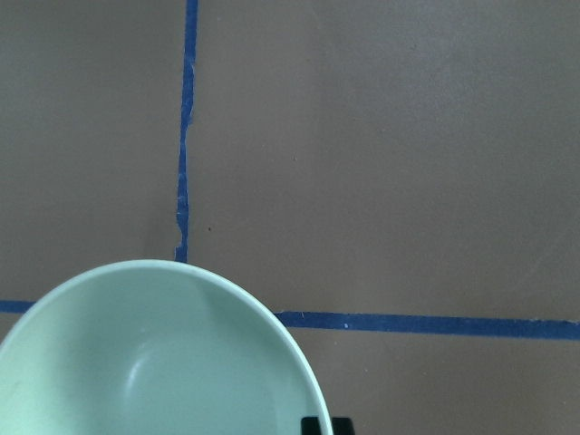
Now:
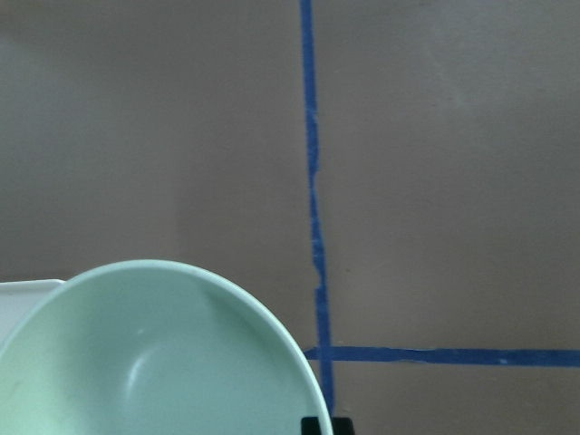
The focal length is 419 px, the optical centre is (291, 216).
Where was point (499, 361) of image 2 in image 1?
[343, 325]
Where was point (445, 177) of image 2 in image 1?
[310, 136]
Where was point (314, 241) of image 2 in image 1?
[179, 198]
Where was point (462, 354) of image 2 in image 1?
[309, 318]
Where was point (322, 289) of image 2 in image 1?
[182, 248]
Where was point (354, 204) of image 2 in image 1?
[222, 160]
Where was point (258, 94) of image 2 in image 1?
[139, 40]
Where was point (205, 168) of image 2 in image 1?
[79, 115]
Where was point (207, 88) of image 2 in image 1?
[89, 31]
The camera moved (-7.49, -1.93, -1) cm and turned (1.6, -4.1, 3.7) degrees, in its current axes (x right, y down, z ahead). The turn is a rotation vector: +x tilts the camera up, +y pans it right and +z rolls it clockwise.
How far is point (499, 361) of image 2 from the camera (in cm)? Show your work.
Match in image 1: (343, 325)
Lens distortion: small
Corrected for the turn = (343, 325) rotated by (-1.6, 4.1, -3.7) degrees = (382, 334)
Parallax in x = 382 - 499 = -117 px
Pixels from centre = 382 - 291 = 91 px
Depth = (focal length · move right - pixels from centre · move ahead) / parallax = (419 · (-7.49) - 91 · (-1)) / (-117) = (-3138.31 - (-91)) / (-117) = -3047.31 / (-117) = 26.0 cm
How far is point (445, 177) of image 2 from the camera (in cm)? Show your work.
Match in image 1: (310, 136)
Lens distortion: small
Corrected for the turn = (310, 136) rotated by (-1.6, 4.1, -3.7) degrees = (335, 146)
Parallax in x = 335 - 445 = -110 px
Pixels from centre = 335 - 291 = 44 px
Depth = (focal length · move right - pixels from centre · move ahead) / parallax = (419 · (-7.49) - 44 · (-1)) / (-110) = (-3138.31 - (-44)) / (-110) = -3094.31 / (-110) = 28.1 cm
